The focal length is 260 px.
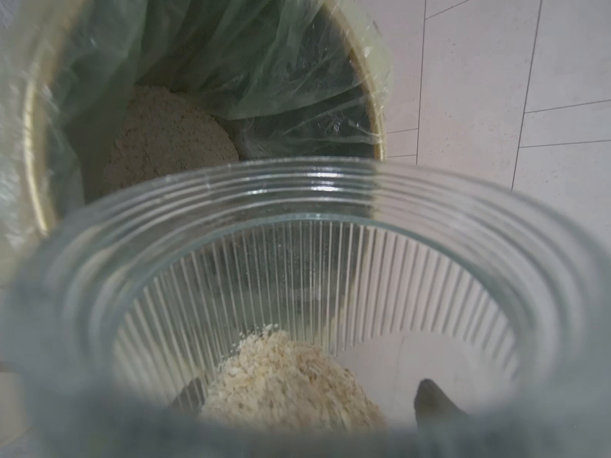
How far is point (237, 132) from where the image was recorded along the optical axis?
343 mm

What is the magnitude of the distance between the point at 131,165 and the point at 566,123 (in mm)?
481

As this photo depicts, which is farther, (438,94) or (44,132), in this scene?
(438,94)

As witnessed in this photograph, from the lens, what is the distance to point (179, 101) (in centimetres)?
30.2

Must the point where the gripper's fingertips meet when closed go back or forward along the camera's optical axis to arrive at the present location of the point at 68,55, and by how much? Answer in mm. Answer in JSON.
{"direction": "forward", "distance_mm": 20}

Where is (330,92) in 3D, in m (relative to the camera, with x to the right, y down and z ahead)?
(0.022, -0.112, 0.232)

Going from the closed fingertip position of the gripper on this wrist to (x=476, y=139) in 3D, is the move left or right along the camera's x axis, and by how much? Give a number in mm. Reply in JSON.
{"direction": "right", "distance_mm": 239}

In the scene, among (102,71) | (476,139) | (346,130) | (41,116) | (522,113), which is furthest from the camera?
(476,139)

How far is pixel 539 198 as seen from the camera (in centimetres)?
33.0

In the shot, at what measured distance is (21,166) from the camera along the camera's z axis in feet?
0.318

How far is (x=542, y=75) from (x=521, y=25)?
0.199ft

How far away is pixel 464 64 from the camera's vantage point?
35.2 cm

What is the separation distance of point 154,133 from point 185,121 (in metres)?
0.042

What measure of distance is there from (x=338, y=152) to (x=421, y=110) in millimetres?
234

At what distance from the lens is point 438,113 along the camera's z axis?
0.387 meters

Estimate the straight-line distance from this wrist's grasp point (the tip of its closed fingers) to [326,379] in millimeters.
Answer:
111

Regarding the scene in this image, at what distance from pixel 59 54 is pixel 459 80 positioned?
42.0 cm

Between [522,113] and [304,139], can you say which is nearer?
[304,139]

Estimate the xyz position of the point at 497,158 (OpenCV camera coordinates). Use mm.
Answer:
(263, -90, 351)

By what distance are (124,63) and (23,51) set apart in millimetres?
42

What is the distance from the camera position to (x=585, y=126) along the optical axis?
287mm

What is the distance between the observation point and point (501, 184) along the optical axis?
0.354 m

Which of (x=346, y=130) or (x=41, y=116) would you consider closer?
(x=41, y=116)

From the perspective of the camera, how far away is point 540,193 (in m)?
0.328

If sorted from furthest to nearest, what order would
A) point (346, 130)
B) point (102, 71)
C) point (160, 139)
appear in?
point (160, 139) > point (346, 130) > point (102, 71)

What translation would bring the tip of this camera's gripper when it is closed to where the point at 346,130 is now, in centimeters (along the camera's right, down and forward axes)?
(3.5, -13.8, 14.6)

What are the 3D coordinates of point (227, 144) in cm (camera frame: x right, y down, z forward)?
(-10.8, -10.7, 36.3)
